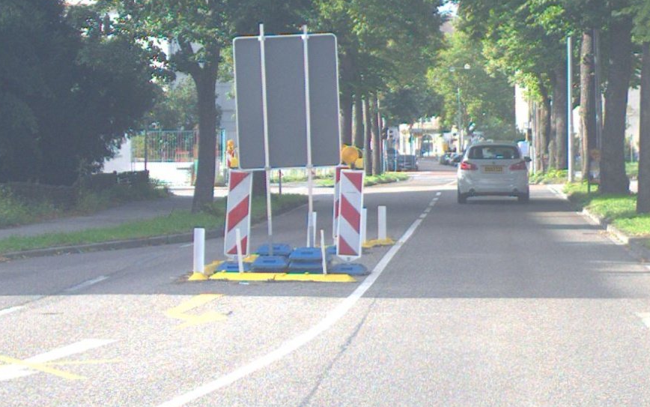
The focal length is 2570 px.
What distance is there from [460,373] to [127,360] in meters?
2.47

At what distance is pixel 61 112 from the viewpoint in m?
63.0

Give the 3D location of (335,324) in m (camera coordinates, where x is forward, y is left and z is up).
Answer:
(22.94, -0.10, -1.07)

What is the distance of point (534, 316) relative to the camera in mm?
24287

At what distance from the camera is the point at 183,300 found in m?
25.8

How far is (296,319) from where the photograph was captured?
23590 mm

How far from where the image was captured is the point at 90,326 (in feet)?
72.5

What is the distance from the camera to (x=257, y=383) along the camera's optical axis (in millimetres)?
17277

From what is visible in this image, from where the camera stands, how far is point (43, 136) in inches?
2401

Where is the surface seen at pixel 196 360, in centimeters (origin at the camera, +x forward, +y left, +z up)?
(1899, 95, -115)

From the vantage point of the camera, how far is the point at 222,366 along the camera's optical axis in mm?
18533

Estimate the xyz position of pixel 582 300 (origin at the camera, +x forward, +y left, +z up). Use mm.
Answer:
(26688, -2682, -996)

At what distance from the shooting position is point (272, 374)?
18.0 m
